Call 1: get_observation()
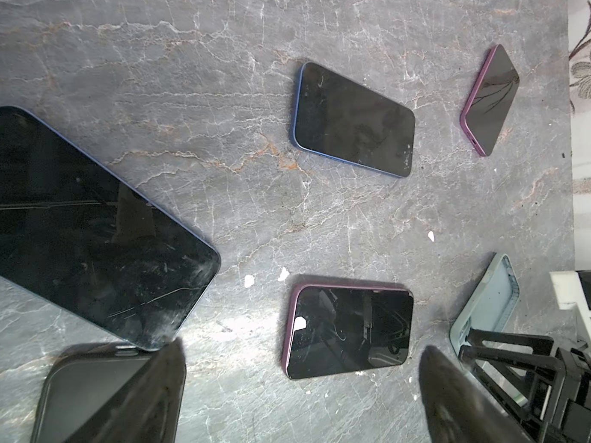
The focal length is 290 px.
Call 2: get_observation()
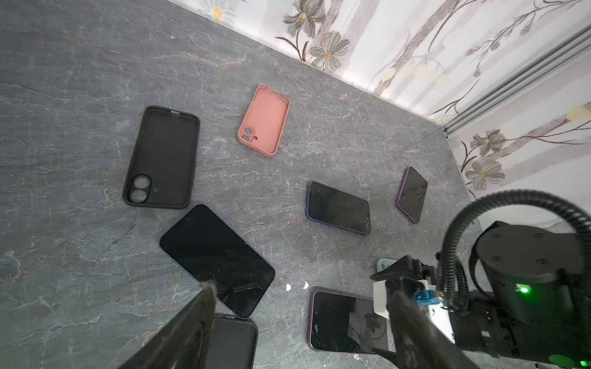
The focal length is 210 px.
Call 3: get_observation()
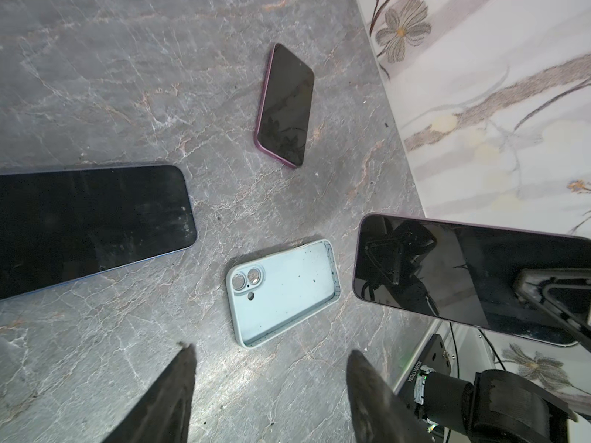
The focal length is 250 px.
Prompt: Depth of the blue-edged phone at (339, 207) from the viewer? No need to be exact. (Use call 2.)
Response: About 40cm.

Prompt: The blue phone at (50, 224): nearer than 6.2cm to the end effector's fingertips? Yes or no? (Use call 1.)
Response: No.

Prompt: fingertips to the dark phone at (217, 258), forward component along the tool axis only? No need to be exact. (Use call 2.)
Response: About 14cm.

